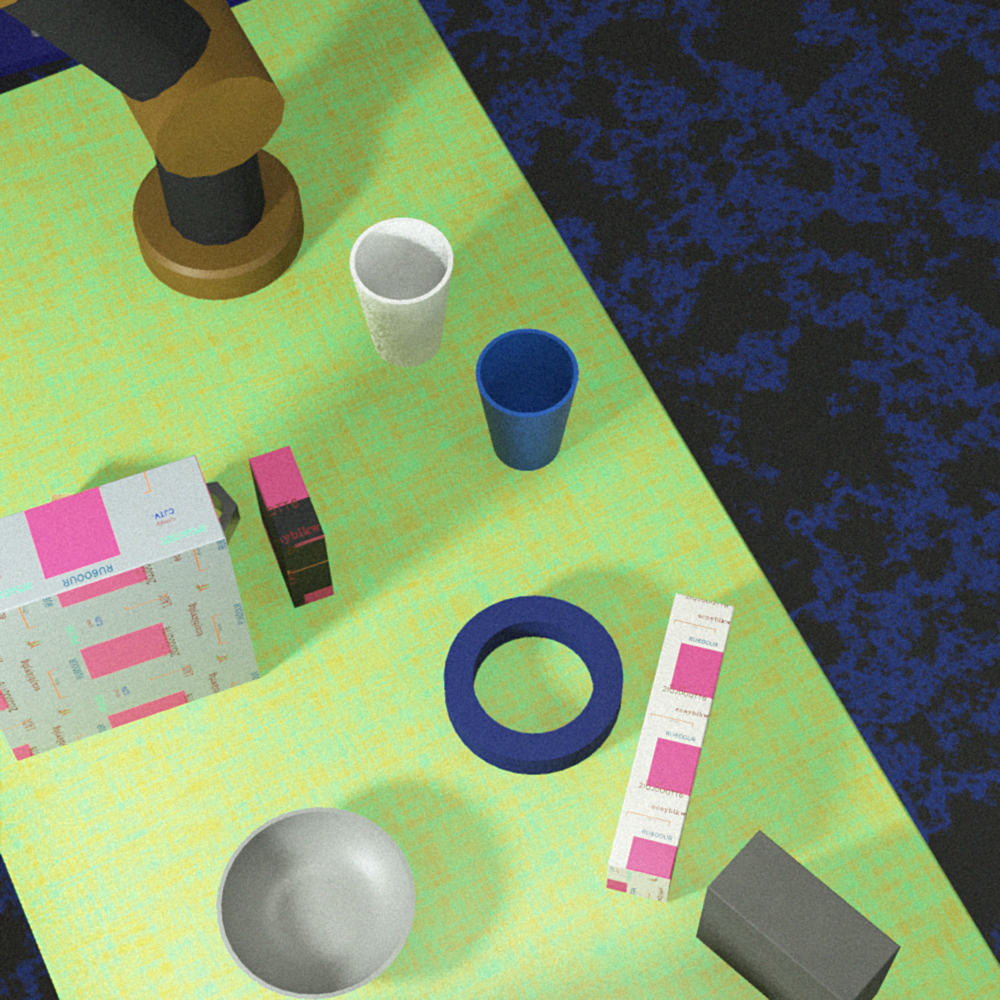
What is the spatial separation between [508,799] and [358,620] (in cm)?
15.6

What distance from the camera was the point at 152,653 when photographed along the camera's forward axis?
4.483 feet

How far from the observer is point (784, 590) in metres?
2.448

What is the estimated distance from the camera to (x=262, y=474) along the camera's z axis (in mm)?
1422

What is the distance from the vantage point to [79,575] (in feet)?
4.155

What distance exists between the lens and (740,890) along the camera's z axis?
1.286 m

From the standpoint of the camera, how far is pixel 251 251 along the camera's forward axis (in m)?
1.563

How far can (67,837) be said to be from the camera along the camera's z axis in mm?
1403

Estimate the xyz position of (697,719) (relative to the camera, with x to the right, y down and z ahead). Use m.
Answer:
(0.120, 0.133, 1.388)

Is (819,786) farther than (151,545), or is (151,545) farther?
(819,786)

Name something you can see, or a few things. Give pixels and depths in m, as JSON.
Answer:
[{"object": "cup", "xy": [527, 387], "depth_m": 1.515}]

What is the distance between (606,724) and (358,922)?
194 mm

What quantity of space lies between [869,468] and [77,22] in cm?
138.6

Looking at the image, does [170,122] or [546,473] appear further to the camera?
[546,473]

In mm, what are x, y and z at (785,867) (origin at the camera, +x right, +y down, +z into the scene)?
(162, 208, 1292)

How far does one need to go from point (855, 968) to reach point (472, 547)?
38.9 centimetres

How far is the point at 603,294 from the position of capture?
262.6 centimetres

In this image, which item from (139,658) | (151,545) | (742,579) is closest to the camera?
(151,545)
